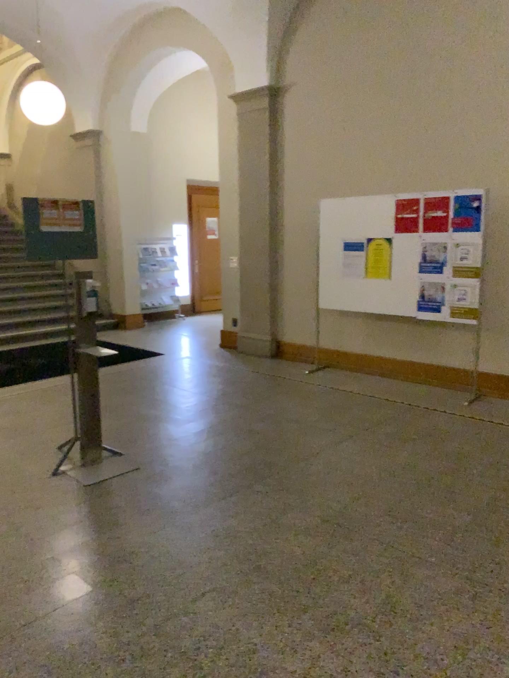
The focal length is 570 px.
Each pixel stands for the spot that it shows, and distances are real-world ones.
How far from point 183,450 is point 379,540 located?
1698 millimetres

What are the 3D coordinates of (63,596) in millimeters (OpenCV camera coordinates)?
(-832, 1160, 2479)

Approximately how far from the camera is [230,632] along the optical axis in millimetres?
2234

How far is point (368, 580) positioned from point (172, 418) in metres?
2.57

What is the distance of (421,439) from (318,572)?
1.93 meters

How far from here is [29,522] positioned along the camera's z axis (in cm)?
312

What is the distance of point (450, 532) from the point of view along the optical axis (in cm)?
297

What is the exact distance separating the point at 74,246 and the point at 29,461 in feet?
5.04

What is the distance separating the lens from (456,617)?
7.61 feet

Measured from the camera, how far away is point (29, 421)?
476cm

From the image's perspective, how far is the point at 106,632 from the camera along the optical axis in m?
2.25

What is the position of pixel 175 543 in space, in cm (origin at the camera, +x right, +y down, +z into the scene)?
(-40, 108, 289)

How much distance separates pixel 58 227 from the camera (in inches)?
150

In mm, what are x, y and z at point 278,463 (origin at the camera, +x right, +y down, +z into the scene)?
(171, 906, 3881)

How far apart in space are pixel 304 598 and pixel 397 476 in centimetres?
142

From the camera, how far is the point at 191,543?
289 centimetres

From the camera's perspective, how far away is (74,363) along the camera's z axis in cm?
391
